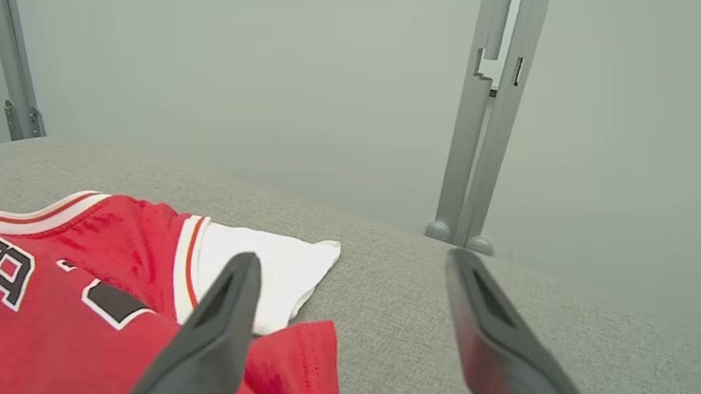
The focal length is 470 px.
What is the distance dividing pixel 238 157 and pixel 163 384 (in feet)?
2.774

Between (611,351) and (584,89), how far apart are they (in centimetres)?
39.0

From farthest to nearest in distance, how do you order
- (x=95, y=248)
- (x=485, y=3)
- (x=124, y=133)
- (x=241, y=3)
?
(x=124, y=133) > (x=241, y=3) > (x=485, y=3) > (x=95, y=248)

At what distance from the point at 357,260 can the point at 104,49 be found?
2.720 ft

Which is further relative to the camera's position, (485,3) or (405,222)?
(405,222)

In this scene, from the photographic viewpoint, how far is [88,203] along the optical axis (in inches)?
13.74

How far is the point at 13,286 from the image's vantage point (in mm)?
238

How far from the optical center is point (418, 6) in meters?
0.665

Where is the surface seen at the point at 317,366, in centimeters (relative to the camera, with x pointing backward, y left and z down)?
(-19.8, 1.4, 7.4)

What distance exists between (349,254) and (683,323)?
0.275 metres

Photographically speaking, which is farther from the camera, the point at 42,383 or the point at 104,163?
the point at 104,163

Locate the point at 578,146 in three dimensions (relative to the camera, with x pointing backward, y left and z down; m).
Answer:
(-0.627, -0.298, -0.065)

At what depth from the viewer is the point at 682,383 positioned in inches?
11.69

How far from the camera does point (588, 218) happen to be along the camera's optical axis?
2.135 feet

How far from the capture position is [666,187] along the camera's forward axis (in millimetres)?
597

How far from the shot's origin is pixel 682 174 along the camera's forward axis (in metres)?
0.584

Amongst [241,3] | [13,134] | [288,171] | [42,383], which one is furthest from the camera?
[13,134]

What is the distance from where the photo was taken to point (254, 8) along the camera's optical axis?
0.773 metres

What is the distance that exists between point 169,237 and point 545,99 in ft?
1.656

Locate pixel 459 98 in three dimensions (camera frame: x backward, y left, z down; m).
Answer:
(-0.681, -0.154, -0.139)

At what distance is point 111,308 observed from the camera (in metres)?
0.207

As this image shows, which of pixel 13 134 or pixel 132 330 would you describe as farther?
pixel 13 134

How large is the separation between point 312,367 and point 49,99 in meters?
1.148
